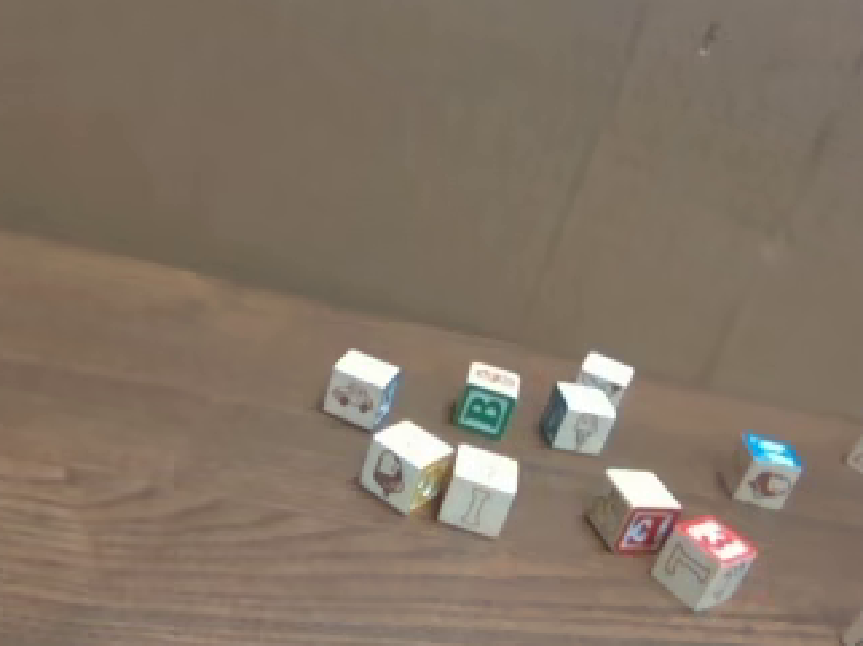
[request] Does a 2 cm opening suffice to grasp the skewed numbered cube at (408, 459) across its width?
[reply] nope
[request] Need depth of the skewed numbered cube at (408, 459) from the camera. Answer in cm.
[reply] 41.2
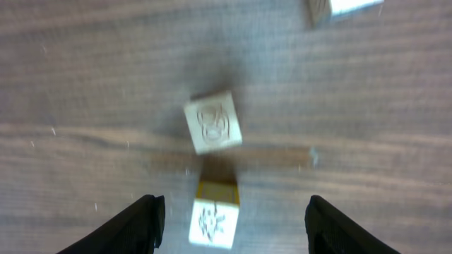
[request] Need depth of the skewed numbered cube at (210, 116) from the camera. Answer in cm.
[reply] 13.3
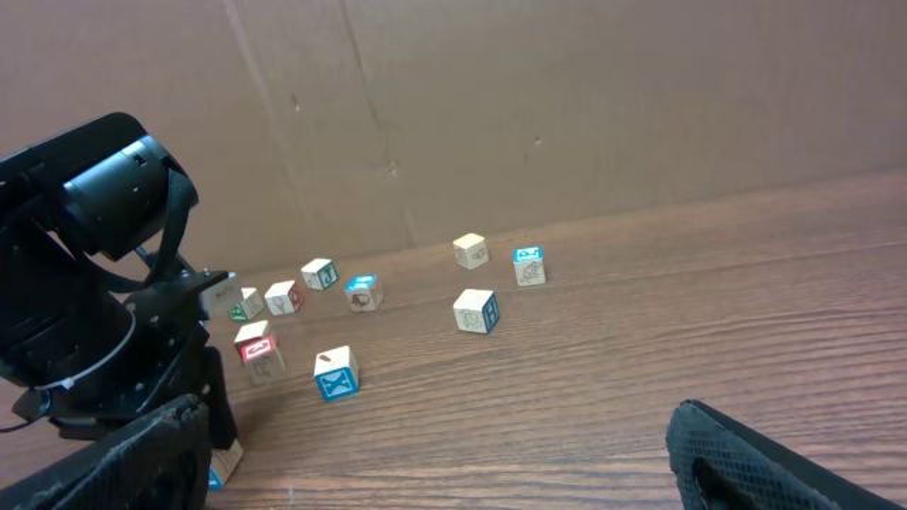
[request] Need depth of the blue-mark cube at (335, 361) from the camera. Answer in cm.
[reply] 39.7
